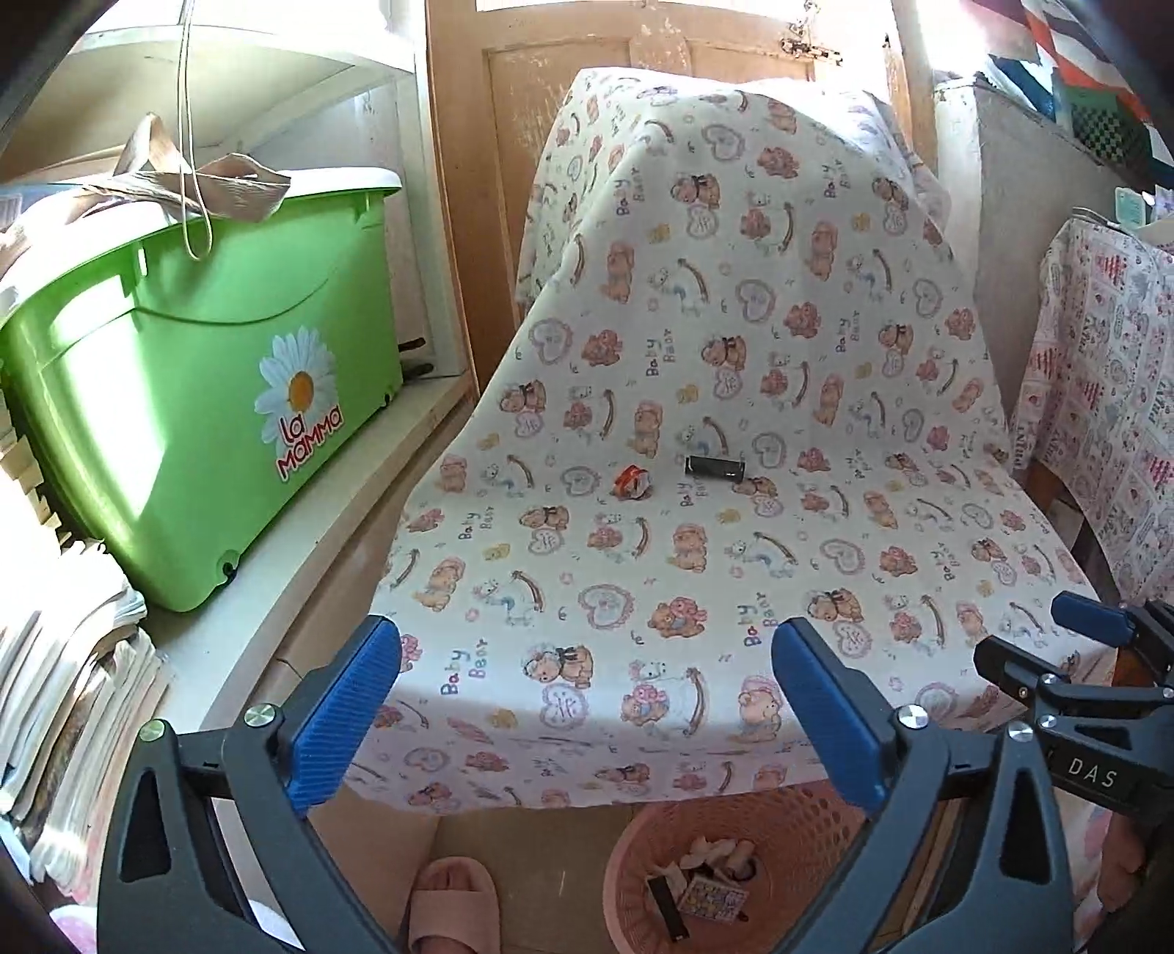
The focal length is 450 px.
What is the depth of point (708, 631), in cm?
23.8
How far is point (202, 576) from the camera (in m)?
0.230
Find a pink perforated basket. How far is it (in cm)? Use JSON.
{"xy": [800, 822], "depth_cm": 33.5}
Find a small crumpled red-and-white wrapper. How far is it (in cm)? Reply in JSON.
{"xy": [632, 482], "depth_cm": 34.1}
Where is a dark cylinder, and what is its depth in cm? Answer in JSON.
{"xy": [715, 467], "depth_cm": 35.4}
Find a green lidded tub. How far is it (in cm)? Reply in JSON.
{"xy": [205, 381], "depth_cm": 21.6}
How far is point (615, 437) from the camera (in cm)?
37.5
